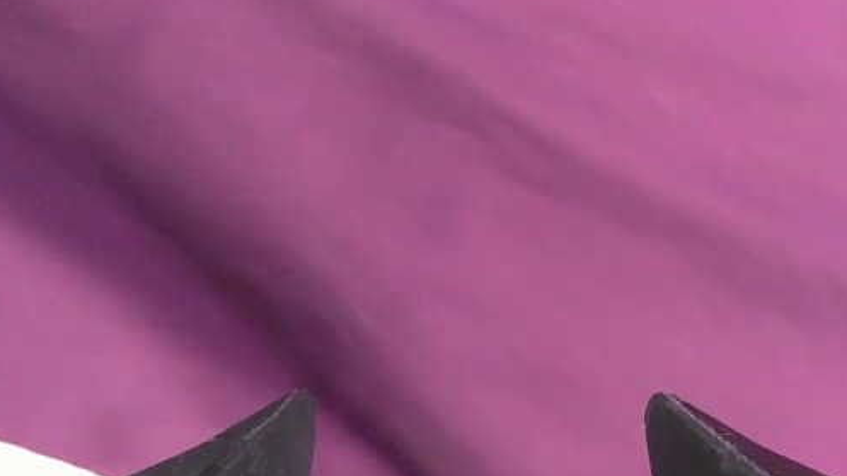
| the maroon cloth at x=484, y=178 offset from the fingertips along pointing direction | 11.9 cm. |
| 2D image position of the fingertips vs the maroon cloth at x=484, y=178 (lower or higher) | Lower. |
